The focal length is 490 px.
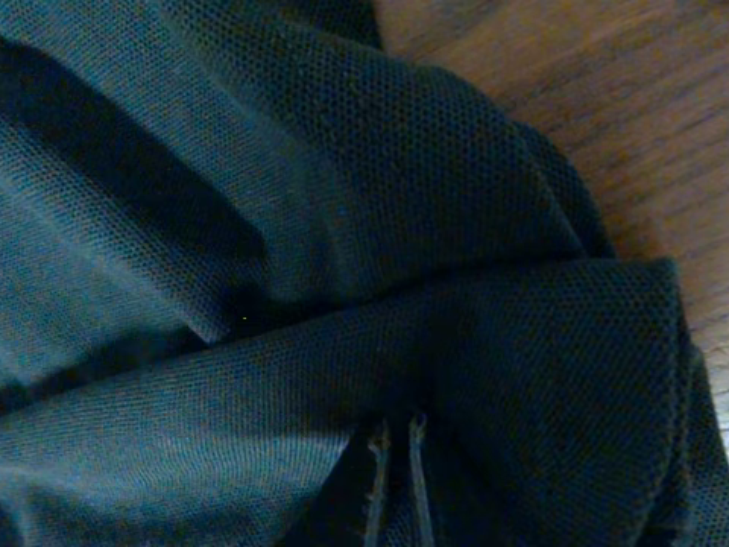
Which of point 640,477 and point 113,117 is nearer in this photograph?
point 640,477

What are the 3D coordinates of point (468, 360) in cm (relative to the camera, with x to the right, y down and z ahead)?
(1.8, 1.5, 8.1)

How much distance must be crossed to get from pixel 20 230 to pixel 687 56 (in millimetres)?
135

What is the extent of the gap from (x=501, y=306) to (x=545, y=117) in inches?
1.15

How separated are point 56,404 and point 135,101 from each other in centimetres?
7.8

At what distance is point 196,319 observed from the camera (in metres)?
0.102

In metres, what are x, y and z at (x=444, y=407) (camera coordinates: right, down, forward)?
(0.014, 0.024, 0.087)

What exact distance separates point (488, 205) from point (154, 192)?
6.5cm

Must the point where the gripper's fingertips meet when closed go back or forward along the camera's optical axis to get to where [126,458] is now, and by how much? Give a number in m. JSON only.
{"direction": "forward", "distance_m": 0.023}

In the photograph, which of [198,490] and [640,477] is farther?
[198,490]

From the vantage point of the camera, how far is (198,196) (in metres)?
0.098

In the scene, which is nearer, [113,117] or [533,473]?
[533,473]

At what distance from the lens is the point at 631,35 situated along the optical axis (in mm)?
66

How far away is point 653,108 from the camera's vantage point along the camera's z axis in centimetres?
6.7

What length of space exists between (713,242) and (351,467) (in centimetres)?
6.3

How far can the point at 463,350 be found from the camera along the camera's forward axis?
82 mm

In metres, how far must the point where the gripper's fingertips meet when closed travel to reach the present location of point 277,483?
0.031

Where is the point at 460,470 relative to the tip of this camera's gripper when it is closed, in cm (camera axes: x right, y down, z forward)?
(0.6, -0.7, -2.6)

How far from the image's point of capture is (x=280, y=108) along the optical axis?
76mm

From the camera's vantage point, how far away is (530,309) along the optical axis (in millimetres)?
72

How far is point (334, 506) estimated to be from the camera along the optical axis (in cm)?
6.1

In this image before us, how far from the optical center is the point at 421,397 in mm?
89

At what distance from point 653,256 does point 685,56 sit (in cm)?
2.9

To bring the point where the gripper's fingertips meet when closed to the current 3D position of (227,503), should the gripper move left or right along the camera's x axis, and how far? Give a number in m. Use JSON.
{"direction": "left", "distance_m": 0.040}

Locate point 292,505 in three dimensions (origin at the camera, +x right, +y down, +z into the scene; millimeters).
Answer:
(-16, 51, 111)
